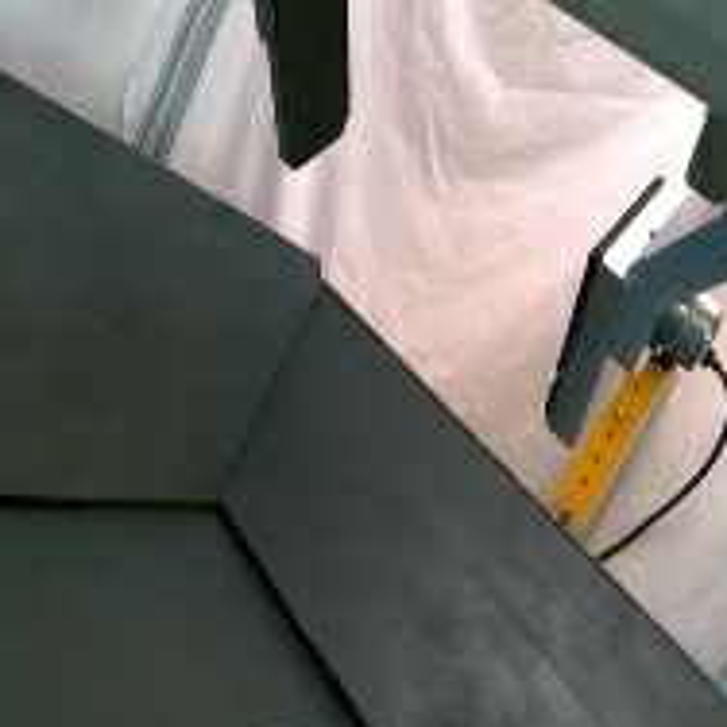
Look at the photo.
What's the as-the-crow-flies distance from the surface at (504, 230) to the surface at (516, 535)? -> ~30 cm
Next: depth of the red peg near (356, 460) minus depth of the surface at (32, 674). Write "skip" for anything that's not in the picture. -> skip
Find a pale curtain. Give the pixel, then the depth in cm. Write "skip" for anything that's not in the picture. -> (493, 187), 71 cm
